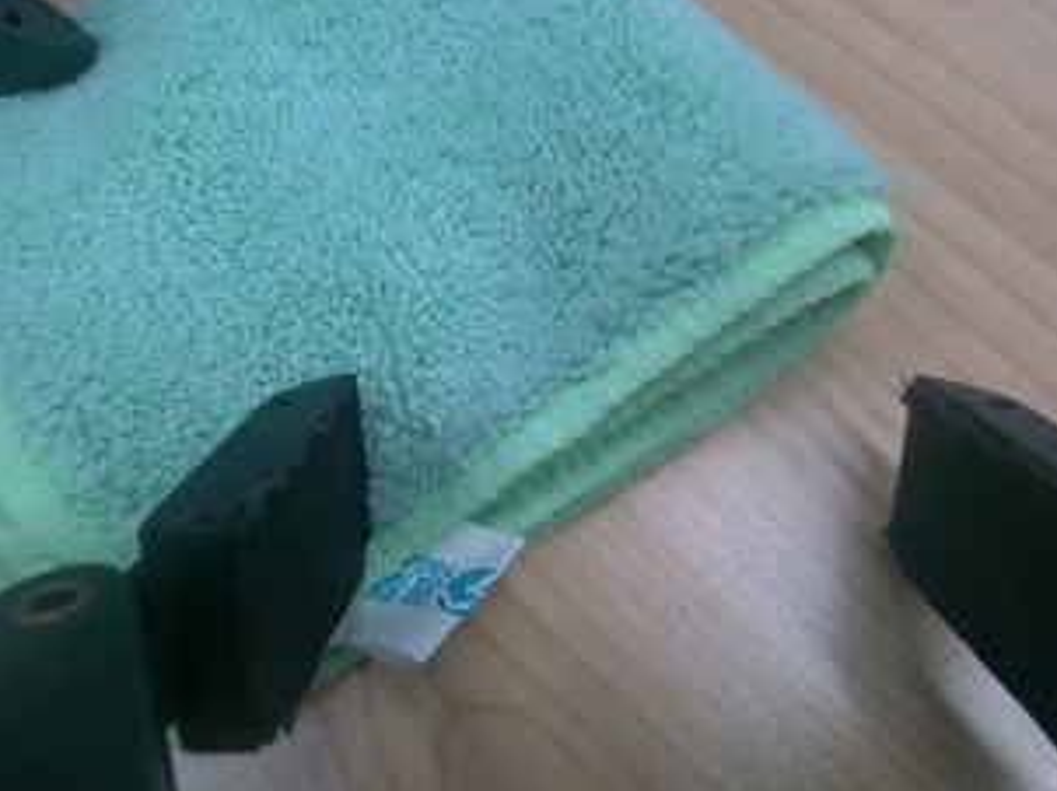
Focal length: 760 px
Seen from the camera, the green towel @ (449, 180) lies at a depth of 10.0 centimetres.
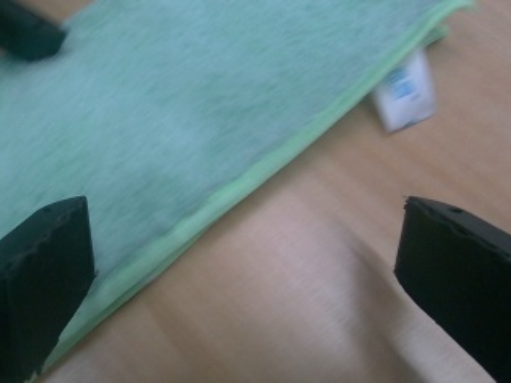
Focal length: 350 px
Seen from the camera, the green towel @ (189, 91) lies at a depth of 14.0 centimetres.
